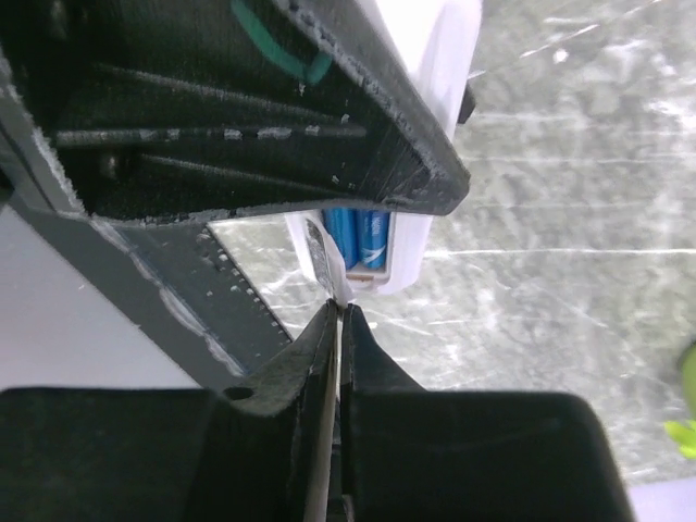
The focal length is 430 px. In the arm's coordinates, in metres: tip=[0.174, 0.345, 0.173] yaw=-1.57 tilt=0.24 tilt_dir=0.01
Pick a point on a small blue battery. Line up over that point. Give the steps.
Small blue battery: at (373, 222)
Spot straight below the gripper: (350, 142)
Gap right in the picture ≈ 0.011 m
Gap up in the picture ≈ 0.037 m (measured in the arm's xy plane; from this camera angle, the point appears below the landing spot)
Picture right, in the arm's axes = (cos(yaw), sin(yaw)) = (cos(-1.57), sin(-1.57)) = (0.001, -1.000)
Picture up, in the arm's axes = (-sin(yaw), cos(yaw)) = (1.000, 0.001)
Move = gap right × picture right + gap up × picture up = 0.011 × (0.001, -1.000) + 0.037 × (1.000, 0.001) = (0.037, -0.011) m
New position = tip + move = (0.174, 0.345) + (0.037, -0.011) = (0.211, 0.334) m
Length of the move = √(0.037² + (-0.011)²) = 0.039 m
Lined up to begin with (within 0.02 m)? 0.039 ≥ 0.02, so no
